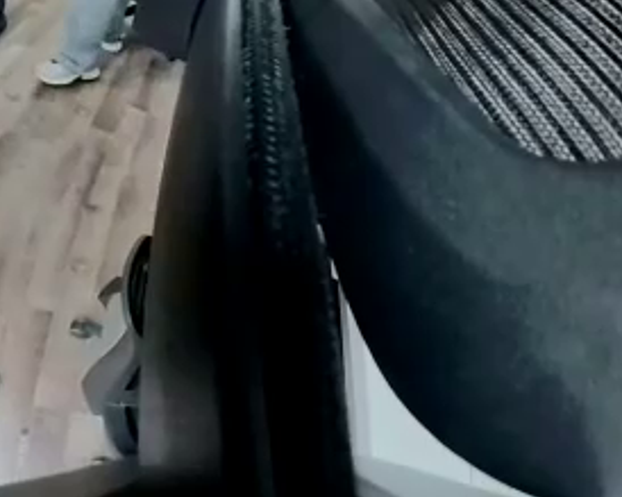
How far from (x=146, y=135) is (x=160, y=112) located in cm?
23.1

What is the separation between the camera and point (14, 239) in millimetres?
1009

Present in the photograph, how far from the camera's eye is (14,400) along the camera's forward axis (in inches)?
30.60

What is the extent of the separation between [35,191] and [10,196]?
0.104 meters

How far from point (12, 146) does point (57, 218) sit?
454 mm

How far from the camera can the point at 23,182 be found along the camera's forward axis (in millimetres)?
1128

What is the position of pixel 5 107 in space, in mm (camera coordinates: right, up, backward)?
(-1423, 717, -1218)

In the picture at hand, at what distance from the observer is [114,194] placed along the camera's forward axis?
1362mm

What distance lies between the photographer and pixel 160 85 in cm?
191.1

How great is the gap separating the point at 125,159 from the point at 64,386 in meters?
1.075

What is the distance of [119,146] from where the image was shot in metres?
1.507

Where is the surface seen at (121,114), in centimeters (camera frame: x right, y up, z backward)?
(-98.9, 73.8, -161.9)

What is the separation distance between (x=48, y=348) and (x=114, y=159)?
930mm

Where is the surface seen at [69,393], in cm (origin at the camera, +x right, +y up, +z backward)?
(-77.8, -46.7, -88.8)

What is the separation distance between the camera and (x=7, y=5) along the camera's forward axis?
4.830 ft

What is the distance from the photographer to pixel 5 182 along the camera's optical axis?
3.533 feet

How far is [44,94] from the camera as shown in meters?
1.382

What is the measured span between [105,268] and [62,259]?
0.556 ft

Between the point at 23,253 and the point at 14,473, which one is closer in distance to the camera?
the point at 14,473
